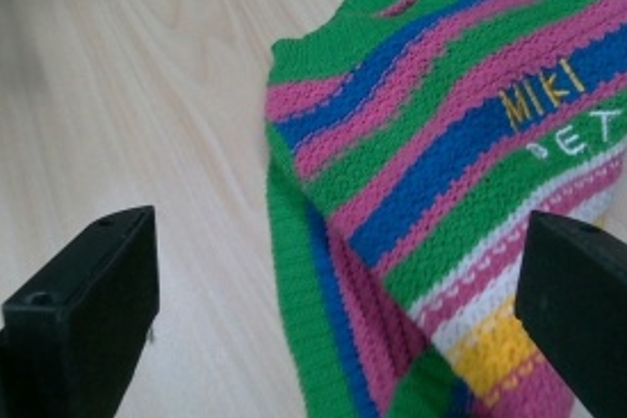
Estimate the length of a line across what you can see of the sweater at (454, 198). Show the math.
Actual size ≈ 12.2 cm
Opposite edges: (267, 198), (609, 198)
Size in pixels = 609 − 267 = 342 px
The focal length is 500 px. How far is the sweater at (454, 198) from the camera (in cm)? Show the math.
Distance from the camera = focal length × actual size / size in pixels = 500 × 12.2 / 342 = 17.8 cm
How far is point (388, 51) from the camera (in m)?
0.19
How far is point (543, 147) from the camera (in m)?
0.16
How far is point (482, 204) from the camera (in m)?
0.15
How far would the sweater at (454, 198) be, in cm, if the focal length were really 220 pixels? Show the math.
Distance from the camera = focal length × actual size / size in pixels = 220 × 12.2 / 342 = 7.8 cm
